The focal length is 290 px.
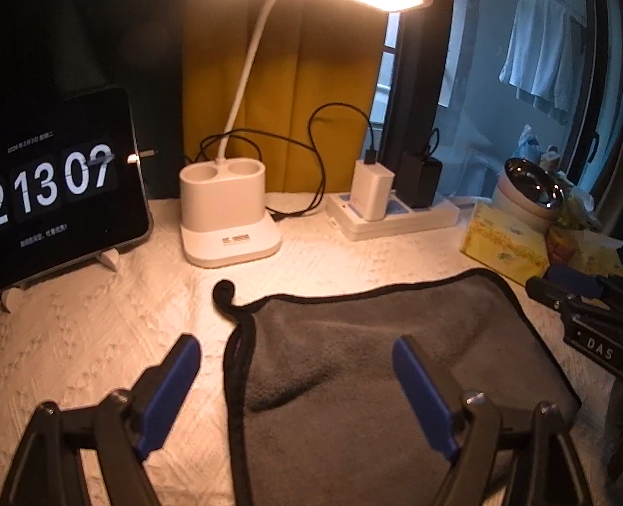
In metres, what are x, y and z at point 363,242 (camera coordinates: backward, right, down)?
(-0.330, 0.061, -0.012)

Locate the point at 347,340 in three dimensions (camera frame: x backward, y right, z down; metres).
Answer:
(-0.194, 0.026, 0.061)

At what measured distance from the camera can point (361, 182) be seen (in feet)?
1.030

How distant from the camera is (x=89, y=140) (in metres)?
0.213

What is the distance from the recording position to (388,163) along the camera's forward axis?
525 millimetres

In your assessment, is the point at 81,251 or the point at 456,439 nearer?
the point at 456,439

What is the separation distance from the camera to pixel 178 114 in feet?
0.946

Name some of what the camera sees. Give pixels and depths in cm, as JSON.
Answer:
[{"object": "white cloth", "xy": [63, 336], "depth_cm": 16.7}]

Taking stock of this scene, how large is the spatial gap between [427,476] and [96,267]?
1.114 ft

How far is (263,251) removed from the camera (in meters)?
0.284

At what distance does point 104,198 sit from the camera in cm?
23.3

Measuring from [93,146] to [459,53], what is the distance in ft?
7.767

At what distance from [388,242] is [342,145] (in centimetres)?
13.5

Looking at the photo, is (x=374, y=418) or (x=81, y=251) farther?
(x=81, y=251)

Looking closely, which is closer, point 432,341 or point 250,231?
point 432,341

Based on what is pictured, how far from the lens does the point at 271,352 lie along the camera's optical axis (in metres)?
0.176

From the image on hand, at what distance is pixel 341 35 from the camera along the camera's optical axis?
24.4cm

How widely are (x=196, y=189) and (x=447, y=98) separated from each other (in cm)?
223.7
